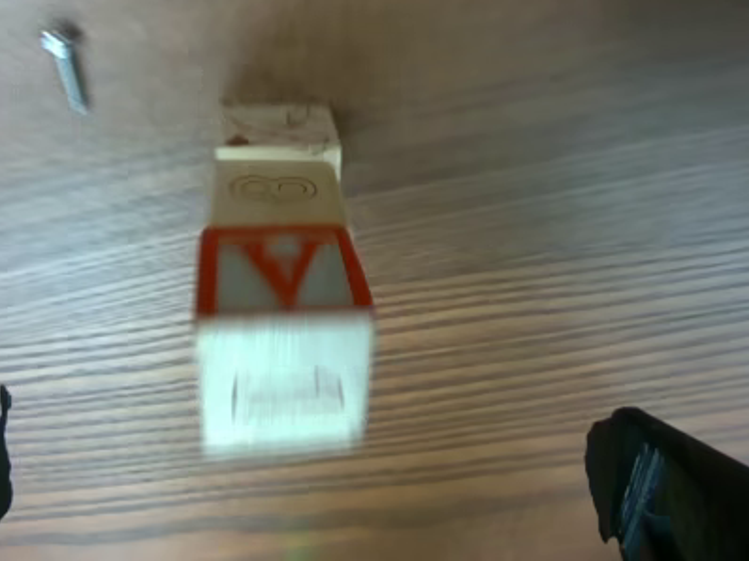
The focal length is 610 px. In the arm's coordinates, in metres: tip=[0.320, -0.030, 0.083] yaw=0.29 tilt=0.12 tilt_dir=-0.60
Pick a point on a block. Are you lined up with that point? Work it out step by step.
Block: pixel (268, 130)
Going straight down, the gripper lands at: (299, 386)
Error right in the picture ≈ -0.004 m
Error up in the picture ≈ 0.017 m
Picture right, in the arm's axes = (cos(yaw), sin(yaw)) = (cos(0.29), sin(0.29)) = (0.958, 0.286)
Picture up, in the arm's axes = (-sin(yaw), cos(yaw)) = (-0.286, 0.958)
Move = error right · picture right + error up · picture up = -0.004 · (0.958, 0.286) + 0.017 · (-0.286, 0.958) = (-0.009, 0.015) m
New position = tip + move = (0.320, -0.030) + (-0.009, 0.015) = (0.311, -0.015) m
Distance to move = √((-0.009)² + 0.015²) = 0.017 m
Lined up (within 0.02 m)? 0.017 < 0.02, so yes
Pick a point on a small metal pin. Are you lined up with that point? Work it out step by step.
Small metal pin: pixel (55, 36)
Going straight down, the gripper lands at: (299, 386)
Error right in the picture ≈ -0.058 m
Error up in the picture ≈ 0.037 m
Picture right, in the arm's axes = (cos(yaw), sin(yaw)) = (cos(0.29), sin(0.29)) = (0.958, 0.286)
Picture up, in the arm's axes = (-sin(yaw), cos(yaw)) = (-0.286, 0.958)
Move = error right · picture right + error up · picture up = -0.058 · (0.958, 0.286) + 0.037 · (-0.286, 0.958) = (-0.066, 0.019) m
New position = tip + move = (0.320, -0.030) + (-0.066, 0.019) = (0.254, -0.011) m
Distance to move = √((-0.066)² + 0.019²) = 0.069 m
Lined up (within 0.02 m)? 0.069 ≥ 0.02, so no
